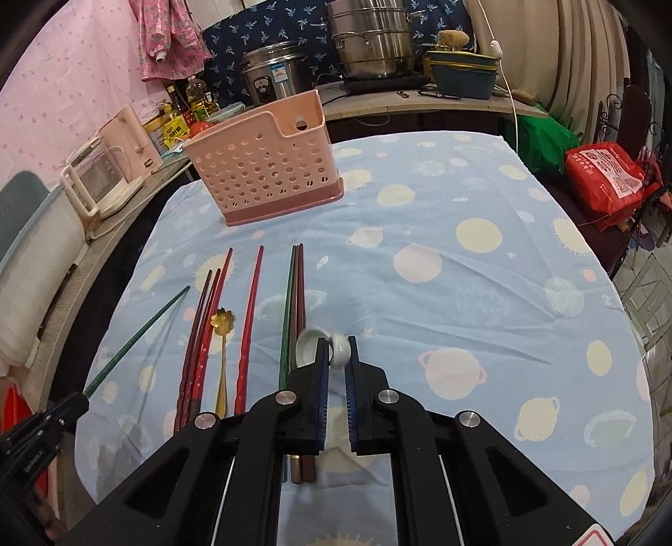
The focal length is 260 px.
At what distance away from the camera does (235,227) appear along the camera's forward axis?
367mm

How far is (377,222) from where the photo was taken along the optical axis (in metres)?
0.296

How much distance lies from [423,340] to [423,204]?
18.0cm

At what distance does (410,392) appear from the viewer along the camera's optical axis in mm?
168

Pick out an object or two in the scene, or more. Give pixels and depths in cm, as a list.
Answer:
- single red chopstick (249, 328): 23.7 cm
- flower-shaped bowl (222, 349): 23.2 cm
- white ceramic spoon (308, 346): 15.5 cm
- pale blue cloth (462, 201): 29.0 cm
- pink perforated utensil holder (264, 172): 31.1 cm

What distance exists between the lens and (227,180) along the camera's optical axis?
1.046ft

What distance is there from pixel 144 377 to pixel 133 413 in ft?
0.157

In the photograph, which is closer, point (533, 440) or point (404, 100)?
point (533, 440)

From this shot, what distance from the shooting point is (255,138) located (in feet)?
0.901

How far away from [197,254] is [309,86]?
0.854 metres

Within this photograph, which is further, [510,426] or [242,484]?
[510,426]

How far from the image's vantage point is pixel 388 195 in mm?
328

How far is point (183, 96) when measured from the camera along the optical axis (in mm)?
819

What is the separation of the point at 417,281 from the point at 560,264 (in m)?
0.165

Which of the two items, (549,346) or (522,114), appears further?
(522,114)

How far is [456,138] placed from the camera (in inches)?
16.65

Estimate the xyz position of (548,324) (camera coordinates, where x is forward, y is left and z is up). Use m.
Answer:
(0.167, -0.183, -0.042)

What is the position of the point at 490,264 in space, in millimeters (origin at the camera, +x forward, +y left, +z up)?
(222, -150, 9)
